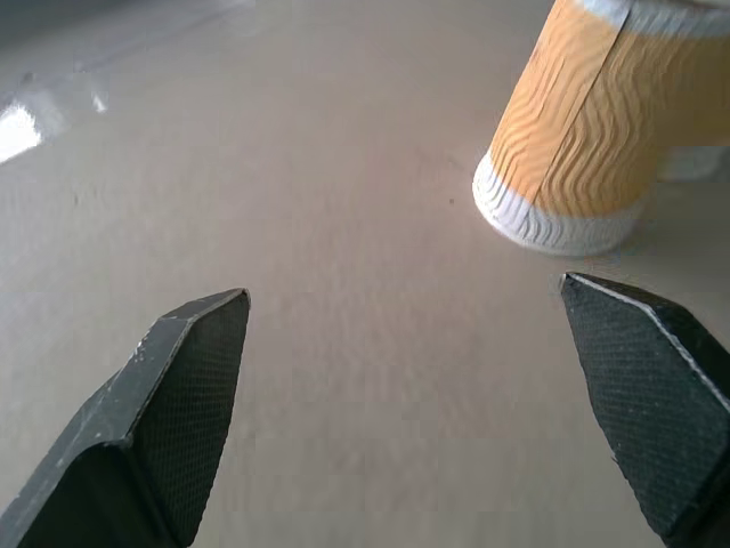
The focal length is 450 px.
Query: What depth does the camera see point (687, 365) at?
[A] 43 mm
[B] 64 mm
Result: B
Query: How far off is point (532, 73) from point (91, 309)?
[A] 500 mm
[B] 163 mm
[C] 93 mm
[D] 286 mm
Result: B
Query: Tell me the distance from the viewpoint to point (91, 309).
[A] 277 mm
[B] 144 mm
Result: B
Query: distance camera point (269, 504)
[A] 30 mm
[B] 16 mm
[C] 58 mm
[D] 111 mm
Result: D
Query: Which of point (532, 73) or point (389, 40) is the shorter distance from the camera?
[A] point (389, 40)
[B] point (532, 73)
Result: B
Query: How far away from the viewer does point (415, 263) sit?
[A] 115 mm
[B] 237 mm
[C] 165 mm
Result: C
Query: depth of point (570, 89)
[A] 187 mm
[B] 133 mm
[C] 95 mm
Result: B
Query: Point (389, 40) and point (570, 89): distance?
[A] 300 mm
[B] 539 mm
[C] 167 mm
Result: C
